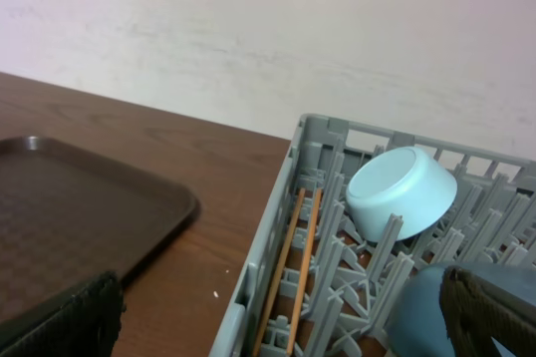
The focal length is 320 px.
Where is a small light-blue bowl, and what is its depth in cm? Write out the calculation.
Pixel: (402, 185)
Edges: (353, 216), (447, 170)
Span in pixels = √((447 - 353)² + (216 - 170)²) = 105 px
Physical span ≈ 10.5 cm
Depth = focal length · physical span / span in pixels = 320 · 10.5 / 105 = 32.0 cm
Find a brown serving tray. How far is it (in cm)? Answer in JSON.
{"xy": [70, 215], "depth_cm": 35.1}
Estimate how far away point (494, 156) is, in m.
0.448
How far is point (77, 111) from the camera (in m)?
0.591
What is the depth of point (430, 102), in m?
0.533
